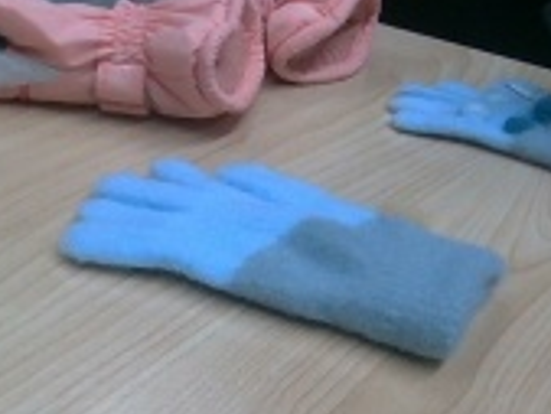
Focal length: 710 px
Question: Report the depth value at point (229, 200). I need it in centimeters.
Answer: Roughly 25 centimeters.

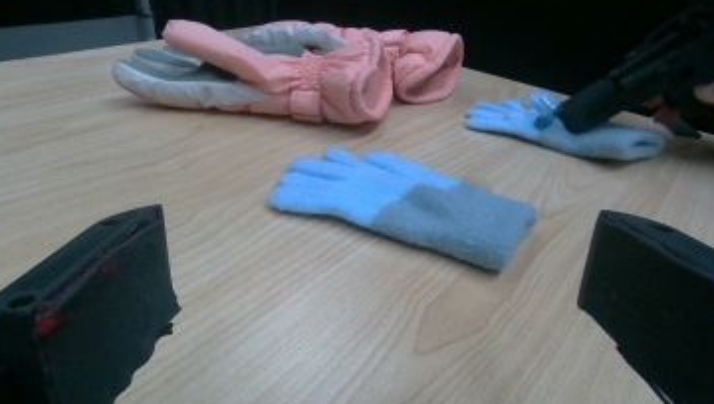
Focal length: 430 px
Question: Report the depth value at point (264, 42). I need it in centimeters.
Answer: Roughly 38 centimeters.

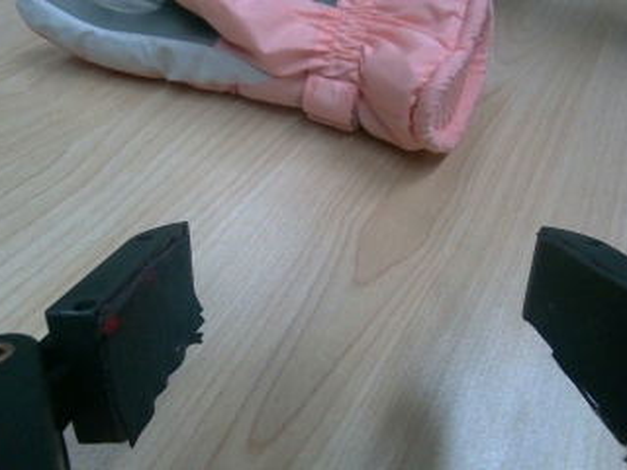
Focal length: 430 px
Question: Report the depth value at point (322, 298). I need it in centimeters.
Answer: Roughly 14 centimeters.

